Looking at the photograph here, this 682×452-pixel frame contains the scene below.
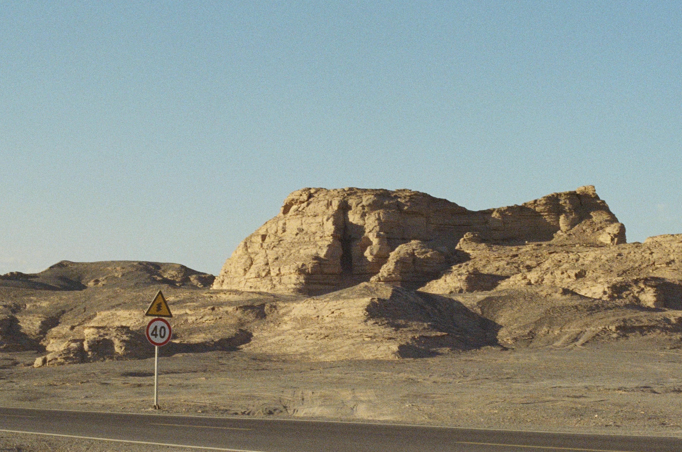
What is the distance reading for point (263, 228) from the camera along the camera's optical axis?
239ft

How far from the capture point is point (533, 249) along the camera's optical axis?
211 ft

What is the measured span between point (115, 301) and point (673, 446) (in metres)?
53.3

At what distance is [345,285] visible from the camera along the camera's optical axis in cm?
6650

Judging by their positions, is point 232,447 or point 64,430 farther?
point 64,430

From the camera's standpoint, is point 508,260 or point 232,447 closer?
point 232,447

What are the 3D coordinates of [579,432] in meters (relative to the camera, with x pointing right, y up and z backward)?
(4.40, -3.81, -16.59)

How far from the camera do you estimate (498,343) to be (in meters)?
46.0

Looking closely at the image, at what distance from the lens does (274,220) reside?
72889 millimetres

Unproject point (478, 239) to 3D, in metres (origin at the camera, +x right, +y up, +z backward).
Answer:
(10.72, -1.06, -70.81)

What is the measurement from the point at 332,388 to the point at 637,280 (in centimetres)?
2855

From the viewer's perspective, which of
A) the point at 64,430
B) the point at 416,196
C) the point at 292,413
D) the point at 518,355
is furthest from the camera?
the point at 416,196

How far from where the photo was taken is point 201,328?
5058 centimetres

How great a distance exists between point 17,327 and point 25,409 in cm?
3952

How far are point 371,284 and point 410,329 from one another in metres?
7.75

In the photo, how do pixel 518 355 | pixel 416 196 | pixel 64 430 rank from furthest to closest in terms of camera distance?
pixel 416 196, pixel 518 355, pixel 64 430

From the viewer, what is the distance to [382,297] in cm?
4682

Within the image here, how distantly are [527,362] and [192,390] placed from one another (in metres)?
14.2

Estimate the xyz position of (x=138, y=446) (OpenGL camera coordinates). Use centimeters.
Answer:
(-334, -363, -1477)

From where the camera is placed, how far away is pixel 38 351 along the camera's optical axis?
53527 mm

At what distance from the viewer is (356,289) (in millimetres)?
49803

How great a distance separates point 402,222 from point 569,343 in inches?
1141

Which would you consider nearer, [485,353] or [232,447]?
[232,447]
